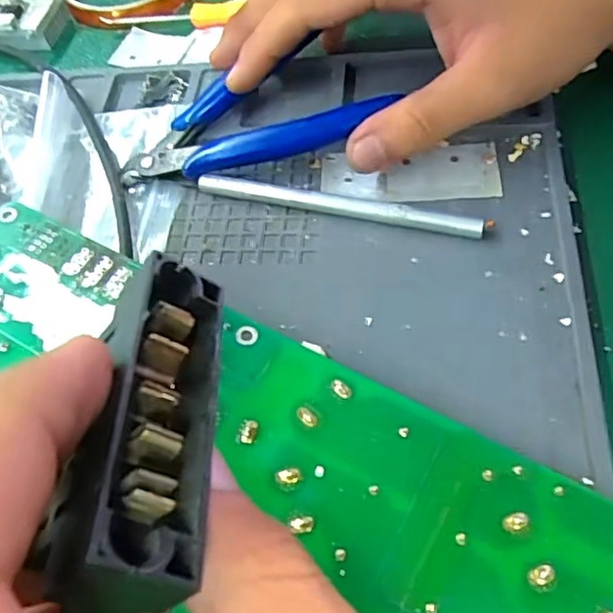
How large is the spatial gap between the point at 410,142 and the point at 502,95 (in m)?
0.035

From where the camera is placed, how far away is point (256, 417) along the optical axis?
0.159 meters

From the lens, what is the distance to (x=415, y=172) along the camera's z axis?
24.3 centimetres

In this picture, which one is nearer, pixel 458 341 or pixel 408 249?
pixel 458 341

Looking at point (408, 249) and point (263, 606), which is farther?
point (408, 249)

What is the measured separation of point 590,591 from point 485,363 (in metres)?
0.078

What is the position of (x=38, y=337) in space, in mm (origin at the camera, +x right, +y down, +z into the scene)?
(-76, 9, 173)

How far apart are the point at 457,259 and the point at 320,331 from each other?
0.056 meters

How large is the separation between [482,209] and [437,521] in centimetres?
12.6

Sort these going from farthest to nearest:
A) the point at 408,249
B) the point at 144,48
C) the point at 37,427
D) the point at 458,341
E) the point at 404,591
1. the point at 144,48
2. the point at 408,249
3. the point at 458,341
4. the point at 404,591
5. the point at 37,427

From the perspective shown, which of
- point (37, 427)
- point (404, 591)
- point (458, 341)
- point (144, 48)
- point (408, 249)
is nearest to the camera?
point (37, 427)

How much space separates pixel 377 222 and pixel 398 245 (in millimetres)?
12

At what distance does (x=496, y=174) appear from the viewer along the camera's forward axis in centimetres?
23.6

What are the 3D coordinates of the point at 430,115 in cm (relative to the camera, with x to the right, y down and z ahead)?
(4.4, -6.8, 21.8)

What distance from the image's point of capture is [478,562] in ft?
0.459

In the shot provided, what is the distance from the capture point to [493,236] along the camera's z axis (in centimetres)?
22.4

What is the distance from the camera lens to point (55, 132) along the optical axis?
0.280 m

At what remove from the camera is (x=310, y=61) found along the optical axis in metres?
0.280

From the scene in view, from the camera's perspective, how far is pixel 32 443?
66 mm

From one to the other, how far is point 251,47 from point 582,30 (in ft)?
0.387

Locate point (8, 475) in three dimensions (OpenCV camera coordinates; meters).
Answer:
(-0.030, 0.017, 0.061)

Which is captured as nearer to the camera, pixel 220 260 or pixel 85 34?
pixel 220 260

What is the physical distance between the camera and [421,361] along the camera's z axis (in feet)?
0.667
